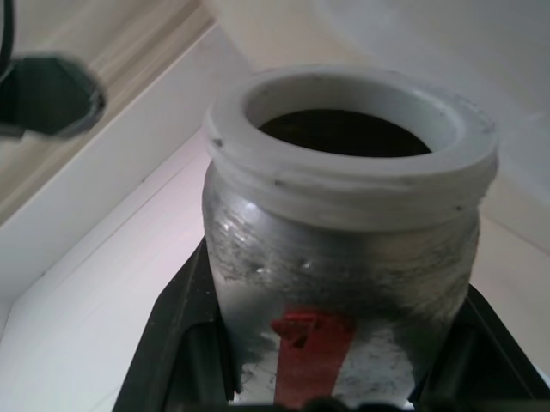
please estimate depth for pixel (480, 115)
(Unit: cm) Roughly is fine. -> Looks like 6 cm.
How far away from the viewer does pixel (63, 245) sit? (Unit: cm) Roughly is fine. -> 85 cm or so.
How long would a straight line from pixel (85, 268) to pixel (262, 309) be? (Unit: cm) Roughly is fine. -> That's roughly 84 cm.
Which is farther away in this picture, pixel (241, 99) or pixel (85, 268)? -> The more distant is pixel (85, 268).
